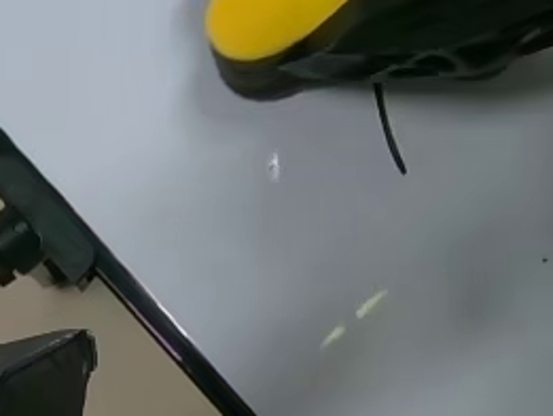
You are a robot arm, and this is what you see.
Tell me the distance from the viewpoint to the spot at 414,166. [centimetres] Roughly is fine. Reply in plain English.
From where the picture was taken, the spot at 414,166 is about 18 cm away.
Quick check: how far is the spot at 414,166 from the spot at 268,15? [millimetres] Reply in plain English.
Straight-line distance, the spot at 414,166 to the spot at 268,15: 46 mm.
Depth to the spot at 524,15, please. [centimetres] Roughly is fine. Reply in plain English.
The camera is separated from the spot at 524,15 by 14 cm.
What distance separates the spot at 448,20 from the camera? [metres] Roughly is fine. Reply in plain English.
The spot at 448,20 lies at roughly 0.15 m from the camera.
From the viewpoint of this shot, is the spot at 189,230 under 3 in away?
no
